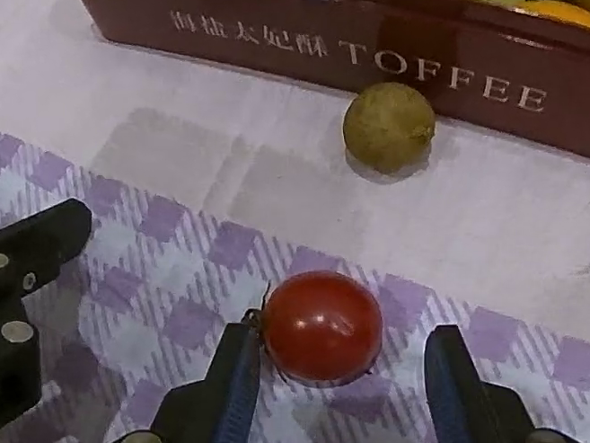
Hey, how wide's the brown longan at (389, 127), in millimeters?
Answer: 25 mm
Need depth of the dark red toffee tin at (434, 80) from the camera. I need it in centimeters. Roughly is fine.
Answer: 16 cm
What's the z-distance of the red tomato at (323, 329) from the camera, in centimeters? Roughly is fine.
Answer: 12 cm
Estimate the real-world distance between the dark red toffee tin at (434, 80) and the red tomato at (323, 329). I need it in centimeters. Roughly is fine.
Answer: 8 cm
